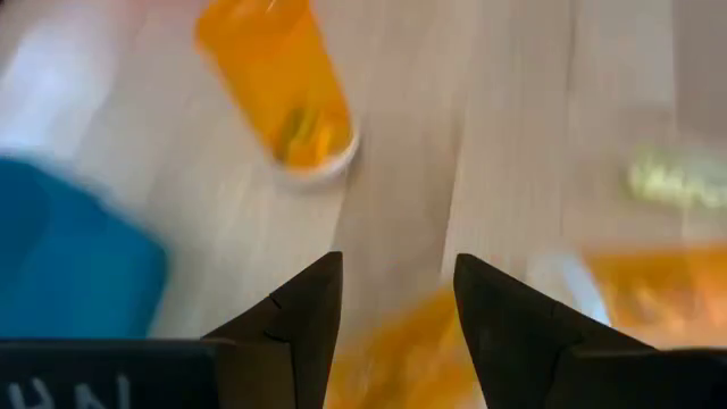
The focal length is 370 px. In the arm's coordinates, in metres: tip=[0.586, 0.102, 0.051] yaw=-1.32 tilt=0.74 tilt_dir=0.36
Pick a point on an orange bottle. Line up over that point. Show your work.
Orange bottle: at (404, 358)
Spot straight below the gripper: (402, 294)
Error right in the image ≈ 0.000 m
Error up in the image ≈ -0.024 m
Image right, in the arm's axes = (cos(yaw), sin(yaw)) = (cos(-1.32), sin(-1.32)) = (0.248, -0.969)
Image up, in the arm's axes = (-sin(yaw), cos(yaw)) = (0.969, 0.248)
Move = error right × image right + error up × image up = 0.000 × (0.248, -0.969) + (-0.024) × (0.969, 0.248) = (-0.023, -0.006) m
Goal = tip + move = (0.586, 0.102) + (-0.023, -0.006) = (0.563, 0.096) m
Distance to move = √((-0.023)² + (-0.006)²) = 0.024 m
Lined up already (within 0.02 m)? 0.024 ≥ 0.02, so no
